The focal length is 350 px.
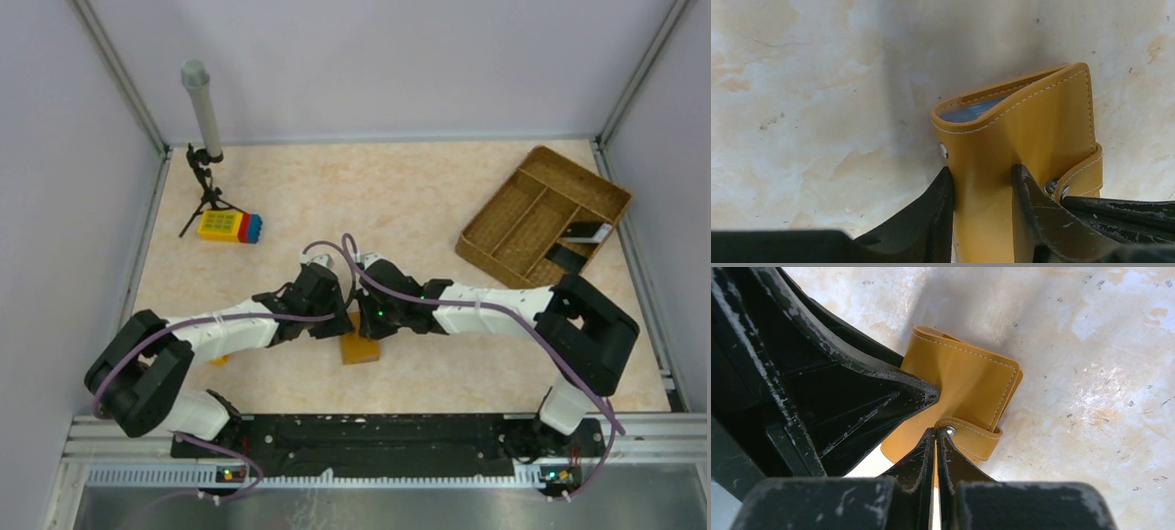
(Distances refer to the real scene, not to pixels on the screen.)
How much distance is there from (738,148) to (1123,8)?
0.543 feet

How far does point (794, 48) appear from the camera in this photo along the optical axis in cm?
11.8

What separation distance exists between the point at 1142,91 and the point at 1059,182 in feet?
0.248

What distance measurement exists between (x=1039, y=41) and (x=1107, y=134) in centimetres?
7.1

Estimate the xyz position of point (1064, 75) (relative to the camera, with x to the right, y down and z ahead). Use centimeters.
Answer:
(4.9, -2.2, 13.4)

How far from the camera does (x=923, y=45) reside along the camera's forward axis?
0.429 feet

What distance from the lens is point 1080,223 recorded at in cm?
8.4

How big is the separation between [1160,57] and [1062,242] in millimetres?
151

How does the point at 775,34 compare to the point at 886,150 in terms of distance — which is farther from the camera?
the point at 886,150

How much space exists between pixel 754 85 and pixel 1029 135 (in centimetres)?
9.7

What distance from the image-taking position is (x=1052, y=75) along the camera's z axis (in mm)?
133

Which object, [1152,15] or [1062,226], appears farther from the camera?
[1152,15]

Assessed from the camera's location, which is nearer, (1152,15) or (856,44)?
(856,44)

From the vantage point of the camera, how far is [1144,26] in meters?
0.160

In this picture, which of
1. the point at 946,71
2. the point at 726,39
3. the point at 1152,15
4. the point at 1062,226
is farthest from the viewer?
the point at 1152,15

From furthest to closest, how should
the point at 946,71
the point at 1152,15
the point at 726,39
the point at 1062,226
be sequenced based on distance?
1. the point at 1152,15
2. the point at 946,71
3. the point at 726,39
4. the point at 1062,226

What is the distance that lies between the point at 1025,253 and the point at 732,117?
10.1cm

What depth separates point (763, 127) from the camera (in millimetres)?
125

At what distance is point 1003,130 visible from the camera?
12.8cm

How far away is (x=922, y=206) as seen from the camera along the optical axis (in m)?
0.101

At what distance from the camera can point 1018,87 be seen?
0.484ft

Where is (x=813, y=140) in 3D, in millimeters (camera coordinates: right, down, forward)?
(-46, 3, 132)

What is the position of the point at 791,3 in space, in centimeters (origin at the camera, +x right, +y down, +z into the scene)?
(-4.6, -3.9, 11.3)
